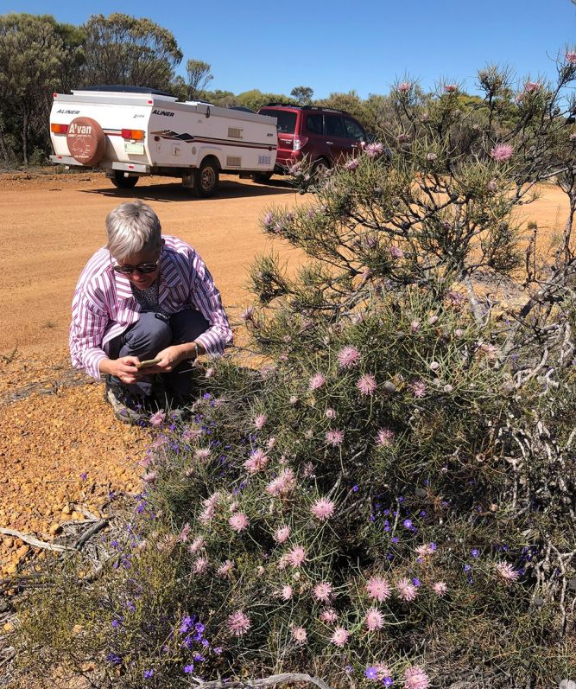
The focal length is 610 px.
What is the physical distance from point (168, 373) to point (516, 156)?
198 cm

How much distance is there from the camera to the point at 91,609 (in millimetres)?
1646

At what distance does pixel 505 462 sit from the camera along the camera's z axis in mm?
1967

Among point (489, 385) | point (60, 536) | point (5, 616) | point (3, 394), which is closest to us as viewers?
point (489, 385)

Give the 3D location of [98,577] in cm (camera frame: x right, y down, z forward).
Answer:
(-63, 78, 204)

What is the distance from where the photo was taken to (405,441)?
1665 millimetres

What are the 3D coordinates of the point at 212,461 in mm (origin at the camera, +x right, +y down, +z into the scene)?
(-263, 403, 2113)

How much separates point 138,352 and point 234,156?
10914 mm

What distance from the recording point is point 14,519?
2430mm

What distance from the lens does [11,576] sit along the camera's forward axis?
6.89 ft

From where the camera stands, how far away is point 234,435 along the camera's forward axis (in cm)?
226

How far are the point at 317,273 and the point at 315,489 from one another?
48.1 inches

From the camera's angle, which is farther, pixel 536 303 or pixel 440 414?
pixel 536 303

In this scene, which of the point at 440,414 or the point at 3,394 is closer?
the point at 440,414

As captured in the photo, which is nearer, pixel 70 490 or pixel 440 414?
pixel 440 414

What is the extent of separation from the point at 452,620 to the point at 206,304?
2.03 meters

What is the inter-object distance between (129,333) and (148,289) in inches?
9.6

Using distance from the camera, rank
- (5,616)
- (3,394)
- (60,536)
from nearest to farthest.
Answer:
(5,616) < (60,536) < (3,394)

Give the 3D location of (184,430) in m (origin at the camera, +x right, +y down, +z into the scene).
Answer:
(-0.39, 0.33, 2.32)

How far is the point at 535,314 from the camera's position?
2477mm

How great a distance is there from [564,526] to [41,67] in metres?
17.0

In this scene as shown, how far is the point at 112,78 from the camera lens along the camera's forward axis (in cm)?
2045

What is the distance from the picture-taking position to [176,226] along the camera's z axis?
8914mm
